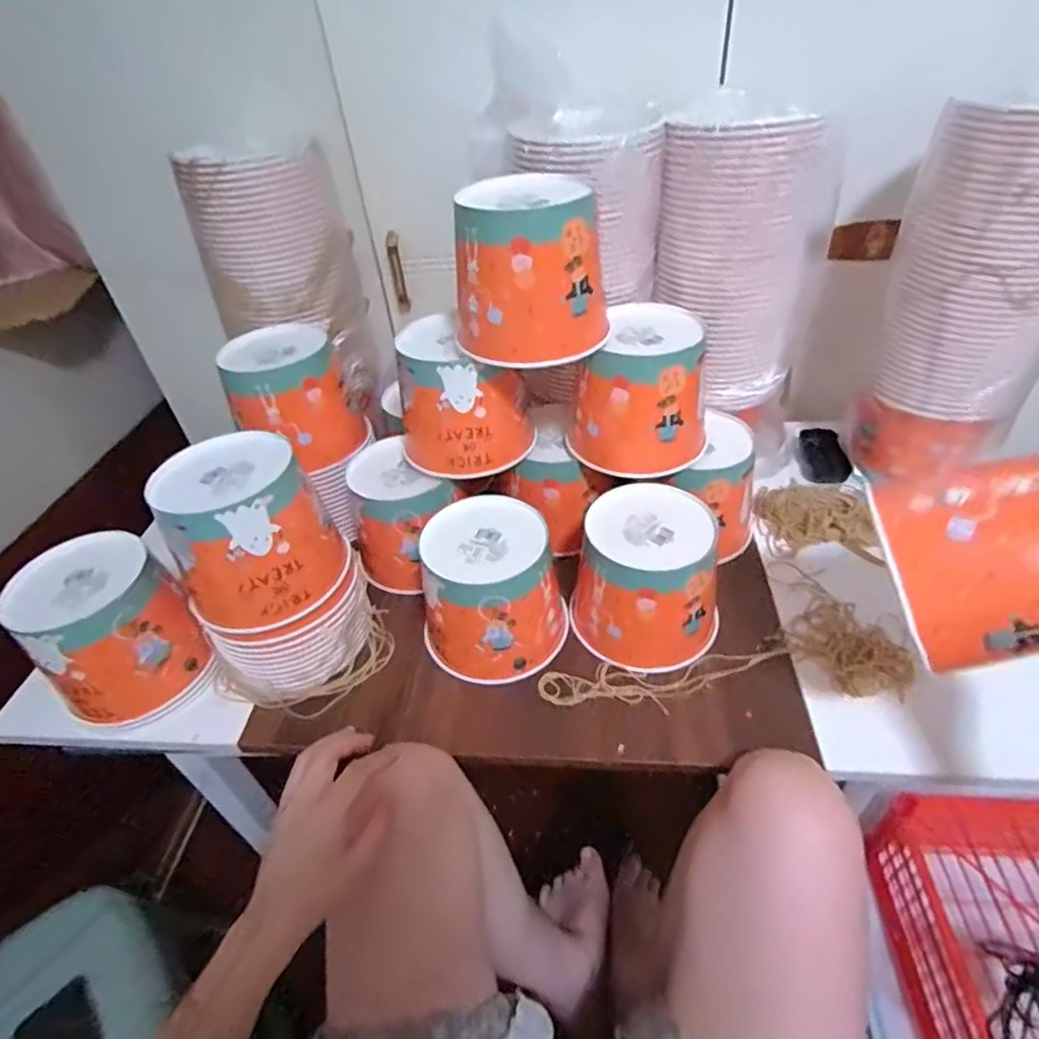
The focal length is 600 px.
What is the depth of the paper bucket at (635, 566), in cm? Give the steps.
Opposite edges: (643, 482), (643, 673)
Actual span ~ 20.0 cm
Apparent span = 673 - 482 = 191 px
Distance = focal length * actual span / apparent span = 600 * 20.0 / 191 = 62.8 cm
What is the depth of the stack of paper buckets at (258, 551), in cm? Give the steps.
Opposite edges: (196, 443), (320, 691)
Actual span ~ 27.8 cm
Apparent span = sqrt((320 - 196)**2 + (691 - 443)**2) = 277 px
Distance = focal length * actual span / apparent span = 600 * 27.8 / 277 = 60.2 cm
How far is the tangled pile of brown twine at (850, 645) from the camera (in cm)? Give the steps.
Opposite edges: (797, 615), (903, 696)
Actual span ~ 13.5 cm
Apparent span = sqrt((903 - 797)**2 + (696 - 615)**2) = 133 px
Distance = focal length * actual span / apparent span = 600 * 13.5 / 133 = 60.9 cm
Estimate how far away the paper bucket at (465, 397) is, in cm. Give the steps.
Opposite edges: (445, 314), (446, 478)
Actual span ~ 18.3 cm
Apparent span = sqrt((446 - 445)**2 + (478 - 314)**2) = 164 px
Distance = focal length * actual span / apparent span = 600 * 18.3 / 164 = 67.0 cm
